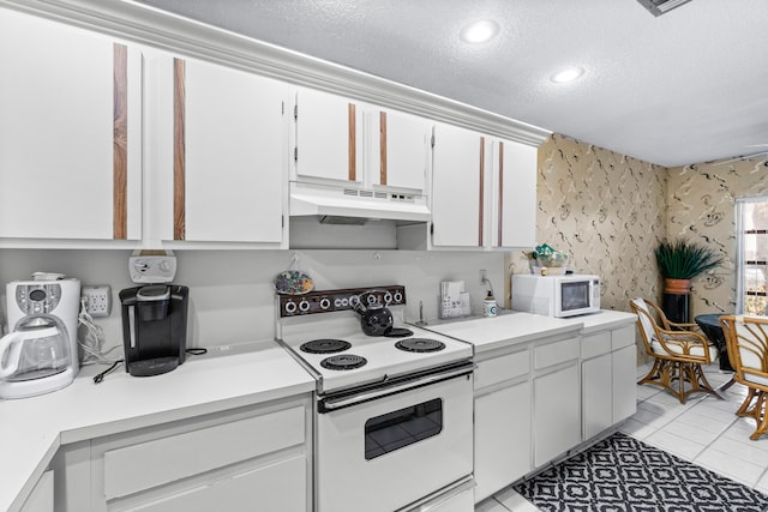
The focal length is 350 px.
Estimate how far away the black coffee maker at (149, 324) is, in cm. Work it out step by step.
Endpoints: (153, 284), (153, 375)
Real size ~ 37.7 cm
Apparent size = 375 - 284 = 91 px
Depth = focal length * real size / apparent size = 350 * 37.7 / 91 = 145.0 cm
